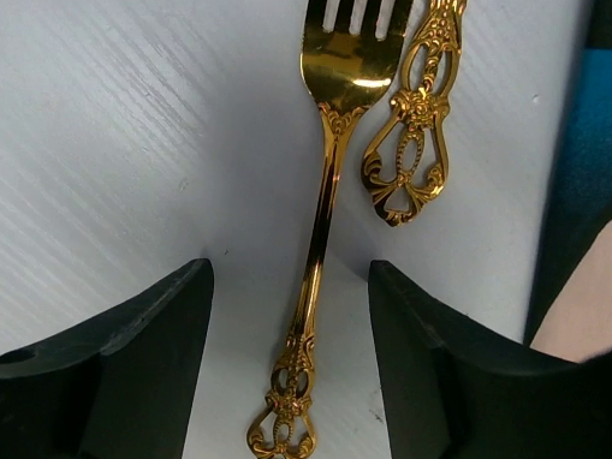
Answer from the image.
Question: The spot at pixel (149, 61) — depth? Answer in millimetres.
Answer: 125 mm

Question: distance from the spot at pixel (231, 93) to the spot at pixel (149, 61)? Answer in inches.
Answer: 0.9 in

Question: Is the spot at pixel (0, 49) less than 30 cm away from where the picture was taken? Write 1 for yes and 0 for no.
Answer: 1

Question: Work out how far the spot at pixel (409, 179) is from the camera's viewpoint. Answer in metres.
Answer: 0.138 m

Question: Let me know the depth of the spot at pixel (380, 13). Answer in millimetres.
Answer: 119 mm

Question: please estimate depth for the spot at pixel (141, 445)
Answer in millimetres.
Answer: 89 mm

